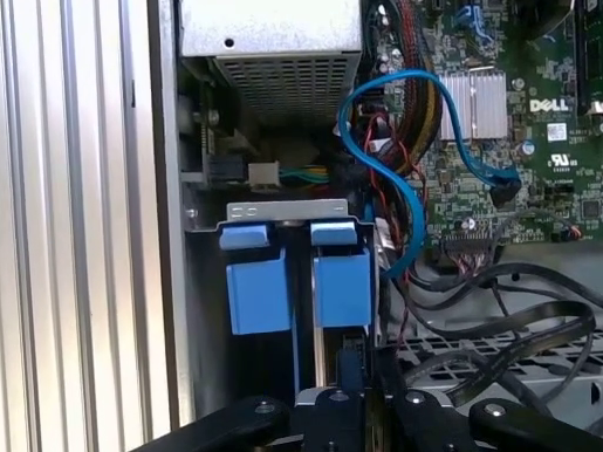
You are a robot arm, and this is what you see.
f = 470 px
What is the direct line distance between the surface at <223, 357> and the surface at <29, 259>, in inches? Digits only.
7.4
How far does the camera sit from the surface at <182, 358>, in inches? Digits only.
6.4
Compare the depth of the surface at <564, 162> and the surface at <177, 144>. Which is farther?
surface at <564, 162>
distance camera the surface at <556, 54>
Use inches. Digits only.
11.8
